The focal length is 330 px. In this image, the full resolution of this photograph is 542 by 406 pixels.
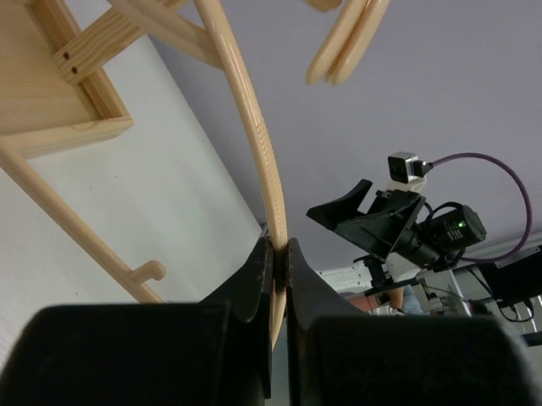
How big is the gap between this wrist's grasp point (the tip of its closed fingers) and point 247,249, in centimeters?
68.4

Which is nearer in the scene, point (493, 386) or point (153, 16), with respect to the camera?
point (493, 386)

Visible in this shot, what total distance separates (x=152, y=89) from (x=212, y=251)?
37.6cm

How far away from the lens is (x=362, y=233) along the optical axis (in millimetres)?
431

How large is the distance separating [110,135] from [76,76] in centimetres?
9.9

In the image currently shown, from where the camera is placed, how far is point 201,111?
865mm

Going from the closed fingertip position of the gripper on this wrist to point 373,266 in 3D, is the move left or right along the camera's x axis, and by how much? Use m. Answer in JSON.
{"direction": "right", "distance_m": 0.230}

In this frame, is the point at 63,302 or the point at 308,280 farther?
the point at 63,302

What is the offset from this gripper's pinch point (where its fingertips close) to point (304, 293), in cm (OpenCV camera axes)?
(0.6, 0.4, -6.5)

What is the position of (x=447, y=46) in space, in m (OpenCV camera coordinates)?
(0.374, -0.342, 0.710)

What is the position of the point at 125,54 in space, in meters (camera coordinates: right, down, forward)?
(-0.310, -0.310, 0.680)

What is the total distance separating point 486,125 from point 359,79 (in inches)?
12.28

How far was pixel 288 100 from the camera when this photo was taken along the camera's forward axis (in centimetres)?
83.1

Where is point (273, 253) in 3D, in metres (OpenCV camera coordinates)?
(-0.001, 0.019, 0.124)

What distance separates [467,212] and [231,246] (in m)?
0.484

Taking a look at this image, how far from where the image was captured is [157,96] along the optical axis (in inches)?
28.53

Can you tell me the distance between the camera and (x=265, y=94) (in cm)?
83.7

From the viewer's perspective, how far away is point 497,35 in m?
0.684

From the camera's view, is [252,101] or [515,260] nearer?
[252,101]

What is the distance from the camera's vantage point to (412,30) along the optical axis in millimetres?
712

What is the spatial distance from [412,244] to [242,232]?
0.444 m

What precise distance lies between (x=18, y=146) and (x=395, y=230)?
463mm

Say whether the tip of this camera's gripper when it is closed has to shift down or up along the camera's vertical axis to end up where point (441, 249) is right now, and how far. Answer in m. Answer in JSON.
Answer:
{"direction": "down", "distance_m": 0.050}

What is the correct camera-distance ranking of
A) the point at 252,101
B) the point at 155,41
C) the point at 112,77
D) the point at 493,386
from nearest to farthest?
the point at 493,386 → the point at 252,101 → the point at 112,77 → the point at 155,41

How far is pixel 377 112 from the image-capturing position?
31.42 inches

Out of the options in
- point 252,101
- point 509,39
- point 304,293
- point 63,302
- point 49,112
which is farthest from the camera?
point 509,39

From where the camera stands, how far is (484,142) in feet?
2.532
